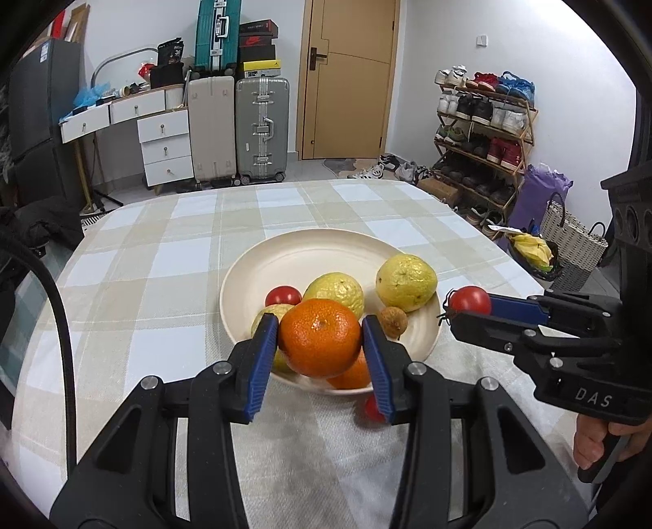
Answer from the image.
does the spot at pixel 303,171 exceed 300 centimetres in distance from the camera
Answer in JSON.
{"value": false}
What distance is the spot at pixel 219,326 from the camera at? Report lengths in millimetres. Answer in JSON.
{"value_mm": 230}
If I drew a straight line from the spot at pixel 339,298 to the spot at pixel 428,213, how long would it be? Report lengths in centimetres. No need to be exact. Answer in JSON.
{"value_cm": 33}
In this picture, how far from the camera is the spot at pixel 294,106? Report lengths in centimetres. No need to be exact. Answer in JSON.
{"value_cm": 249}
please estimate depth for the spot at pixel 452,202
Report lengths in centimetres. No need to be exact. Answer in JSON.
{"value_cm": 174}
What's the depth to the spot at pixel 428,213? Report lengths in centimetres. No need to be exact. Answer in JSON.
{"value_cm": 44}
